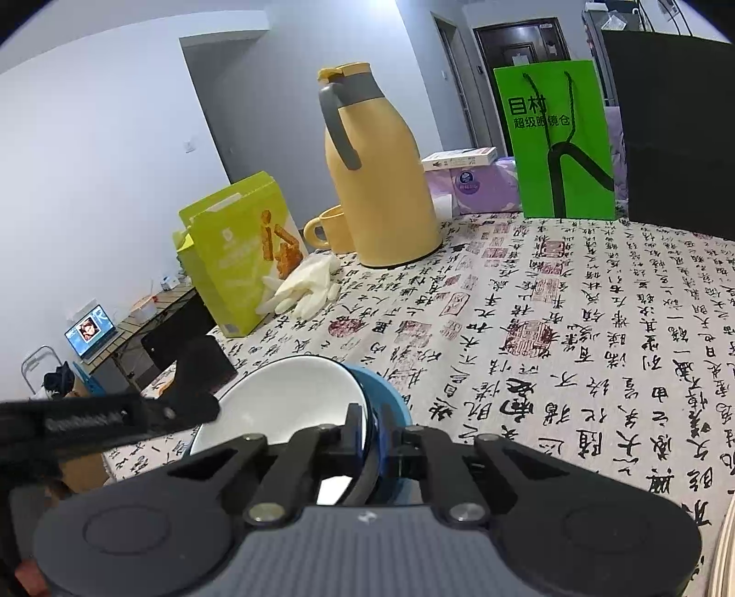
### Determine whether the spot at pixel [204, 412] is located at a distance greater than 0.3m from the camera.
no

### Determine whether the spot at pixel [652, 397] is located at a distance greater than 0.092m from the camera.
yes

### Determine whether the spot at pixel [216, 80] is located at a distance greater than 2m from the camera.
yes

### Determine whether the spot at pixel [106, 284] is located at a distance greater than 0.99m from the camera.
yes

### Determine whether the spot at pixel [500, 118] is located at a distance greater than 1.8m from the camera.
yes

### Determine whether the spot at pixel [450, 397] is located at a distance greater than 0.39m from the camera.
no

